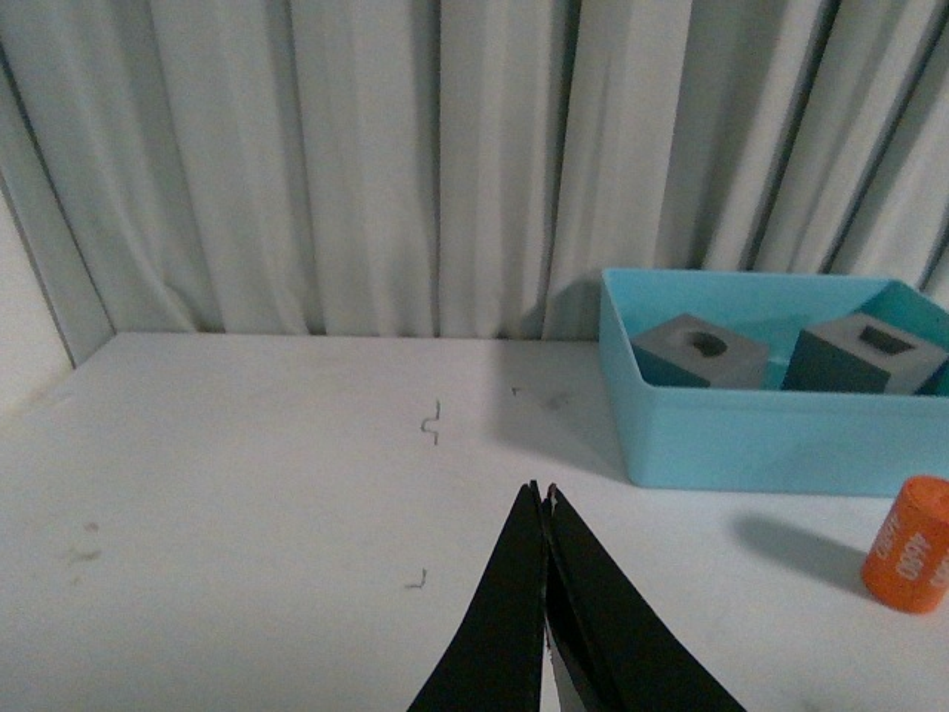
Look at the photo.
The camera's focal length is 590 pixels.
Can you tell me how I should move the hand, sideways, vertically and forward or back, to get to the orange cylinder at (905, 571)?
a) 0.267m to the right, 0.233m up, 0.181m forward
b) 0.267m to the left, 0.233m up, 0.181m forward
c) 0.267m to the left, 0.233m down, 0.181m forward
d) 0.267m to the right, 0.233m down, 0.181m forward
d
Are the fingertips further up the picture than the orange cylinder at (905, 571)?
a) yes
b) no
a
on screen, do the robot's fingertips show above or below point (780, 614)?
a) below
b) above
b
